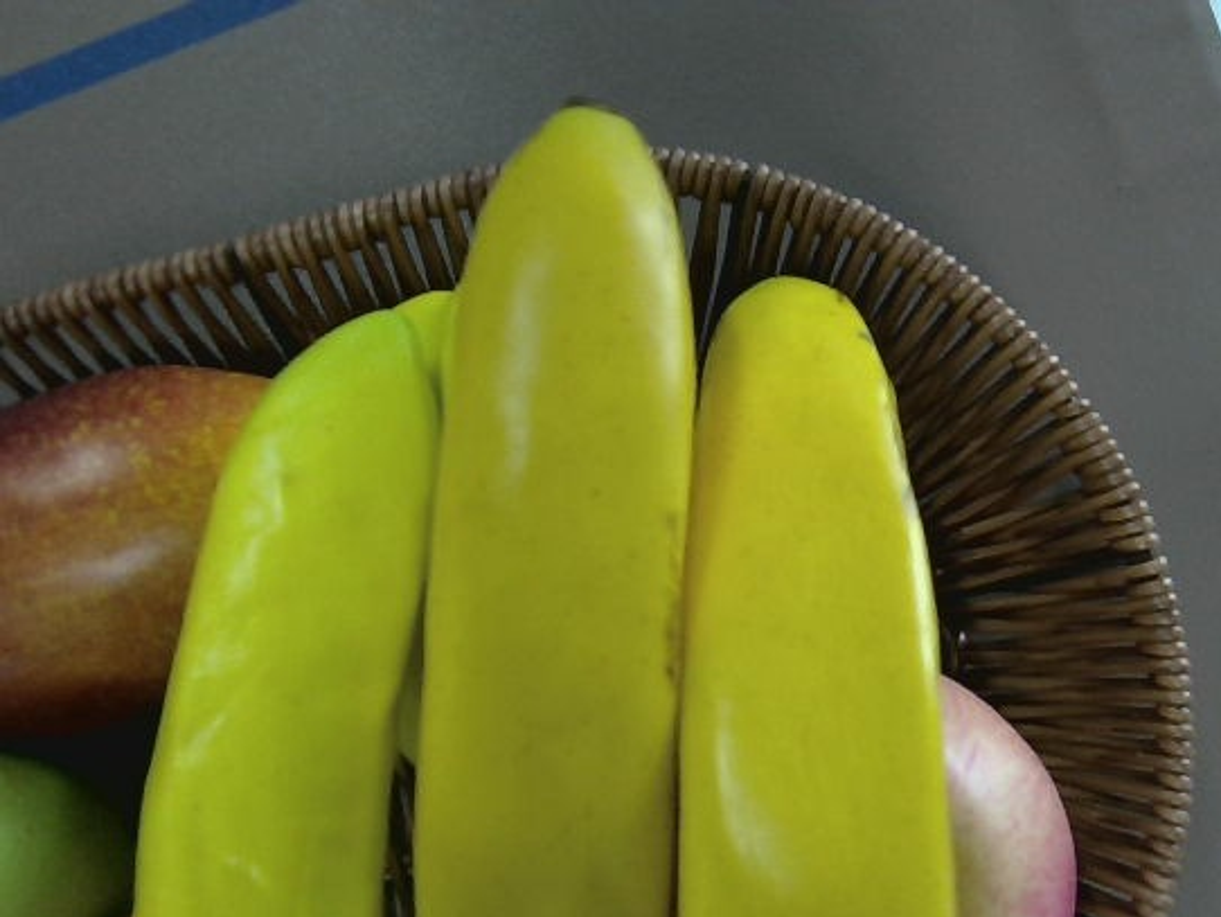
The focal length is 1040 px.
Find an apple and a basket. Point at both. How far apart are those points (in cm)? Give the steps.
Apple: at (113, 456), depth ≈ 19.2 cm
Basket: at (1053, 586), depth ≈ 22.4 cm
Offset across the image ≈ 18.6 cm
Depth offset = 22.4 − 19.2 = 3.2 cm
Straight-line distance = √(offset across the image² + depth offset²) = √(18.6² + 3.2²) = 18.9 cm
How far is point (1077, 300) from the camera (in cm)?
25.3
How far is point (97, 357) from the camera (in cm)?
22.5
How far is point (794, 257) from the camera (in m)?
0.22
